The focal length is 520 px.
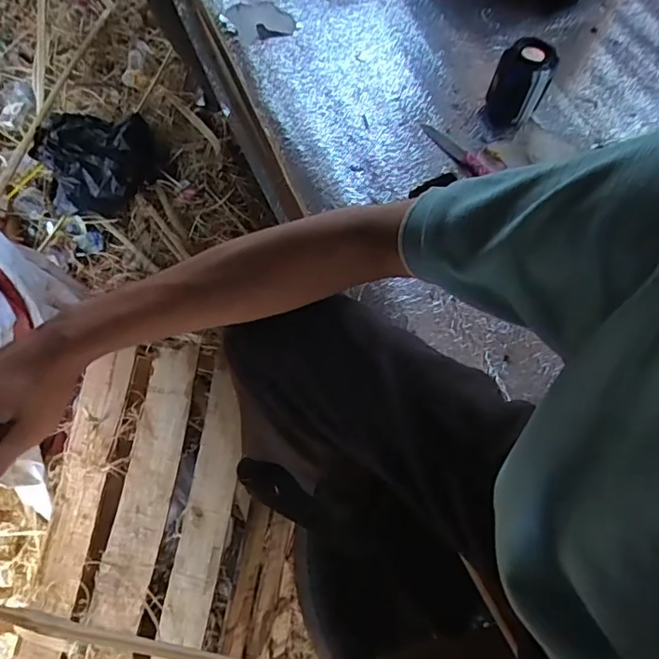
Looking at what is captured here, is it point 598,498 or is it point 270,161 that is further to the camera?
point 270,161

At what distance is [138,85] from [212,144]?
377 mm

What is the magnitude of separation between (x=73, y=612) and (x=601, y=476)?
0.839 m

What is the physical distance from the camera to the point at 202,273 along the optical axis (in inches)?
15.67

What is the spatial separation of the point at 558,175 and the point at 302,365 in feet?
0.795

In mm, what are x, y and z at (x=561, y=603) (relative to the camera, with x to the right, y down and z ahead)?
(184, 217, 414)

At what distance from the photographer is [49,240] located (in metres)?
1.437

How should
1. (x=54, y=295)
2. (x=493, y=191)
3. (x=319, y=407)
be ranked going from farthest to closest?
(x=54, y=295) > (x=319, y=407) > (x=493, y=191)

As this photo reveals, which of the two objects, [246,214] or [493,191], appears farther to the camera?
[246,214]

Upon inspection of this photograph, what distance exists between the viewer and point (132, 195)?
4.595 ft

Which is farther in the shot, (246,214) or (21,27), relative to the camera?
(21,27)

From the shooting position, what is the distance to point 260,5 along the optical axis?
3.102ft

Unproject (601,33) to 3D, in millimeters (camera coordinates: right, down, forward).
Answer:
(479, -520, 922)

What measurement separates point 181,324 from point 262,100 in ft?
1.951

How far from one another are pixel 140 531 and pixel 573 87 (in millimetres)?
1022

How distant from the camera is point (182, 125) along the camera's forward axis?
1.548 meters

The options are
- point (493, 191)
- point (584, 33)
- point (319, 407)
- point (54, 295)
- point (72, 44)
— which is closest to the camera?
point (493, 191)

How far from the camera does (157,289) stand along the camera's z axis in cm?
40.0

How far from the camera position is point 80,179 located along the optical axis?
1.384 metres

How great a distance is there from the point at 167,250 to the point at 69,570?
0.805m

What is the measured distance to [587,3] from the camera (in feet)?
3.037

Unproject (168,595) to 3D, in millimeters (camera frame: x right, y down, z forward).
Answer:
(-249, 410, 809)

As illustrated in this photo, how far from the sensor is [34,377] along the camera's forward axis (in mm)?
381
